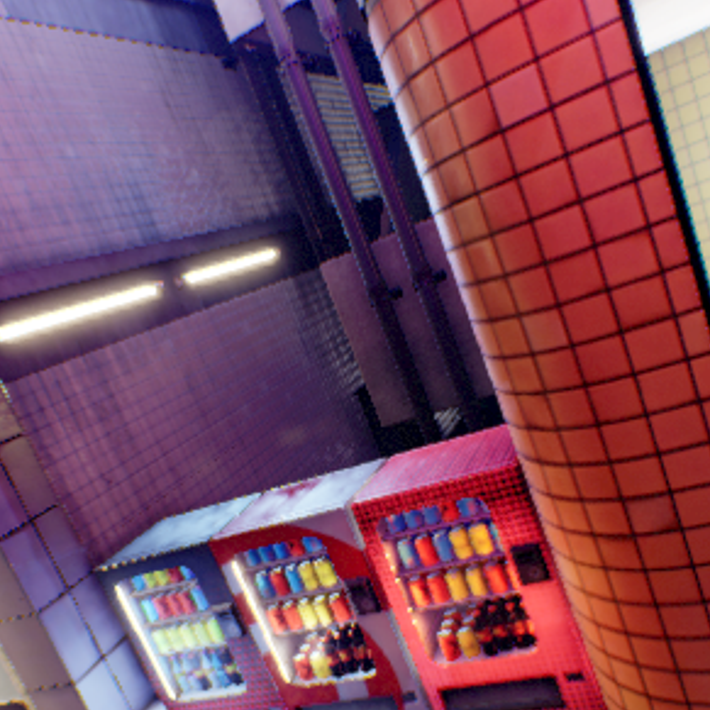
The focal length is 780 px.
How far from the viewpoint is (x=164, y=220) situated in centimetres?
849

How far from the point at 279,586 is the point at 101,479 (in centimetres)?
198

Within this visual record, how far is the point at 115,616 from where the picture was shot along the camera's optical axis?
590 centimetres

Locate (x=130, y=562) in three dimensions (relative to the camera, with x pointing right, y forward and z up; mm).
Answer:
(-1676, 5648, -1572)

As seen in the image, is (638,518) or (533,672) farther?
(533,672)

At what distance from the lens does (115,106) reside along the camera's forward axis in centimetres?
840

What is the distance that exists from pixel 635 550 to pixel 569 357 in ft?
3.30

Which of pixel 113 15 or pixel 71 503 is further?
pixel 113 15

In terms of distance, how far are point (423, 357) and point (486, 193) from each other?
5573 millimetres

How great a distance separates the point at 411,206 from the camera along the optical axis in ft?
42.3

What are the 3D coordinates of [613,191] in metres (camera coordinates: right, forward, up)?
(1.06, 3.35, 0.64)

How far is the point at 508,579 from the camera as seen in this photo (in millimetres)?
4954

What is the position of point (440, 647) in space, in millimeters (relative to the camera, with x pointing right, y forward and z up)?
(598, 5223, -2068)

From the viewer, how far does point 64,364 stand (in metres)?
6.52

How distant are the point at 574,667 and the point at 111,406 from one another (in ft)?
14.4

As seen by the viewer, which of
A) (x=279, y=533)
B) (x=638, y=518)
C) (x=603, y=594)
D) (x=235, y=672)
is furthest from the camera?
(x=235, y=672)

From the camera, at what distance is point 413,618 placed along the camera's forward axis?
505 cm

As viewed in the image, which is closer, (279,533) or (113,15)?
(279,533)

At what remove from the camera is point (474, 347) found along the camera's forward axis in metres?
8.92

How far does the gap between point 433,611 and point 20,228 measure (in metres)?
4.54

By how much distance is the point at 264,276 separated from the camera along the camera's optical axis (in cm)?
999

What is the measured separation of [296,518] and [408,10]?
2981 millimetres

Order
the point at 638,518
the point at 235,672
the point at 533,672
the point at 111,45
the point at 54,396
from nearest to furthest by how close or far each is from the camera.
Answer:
the point at 638,518 → the point at 533,672 → the point at 235,672 → the point at 54,396 → the point at 111,45
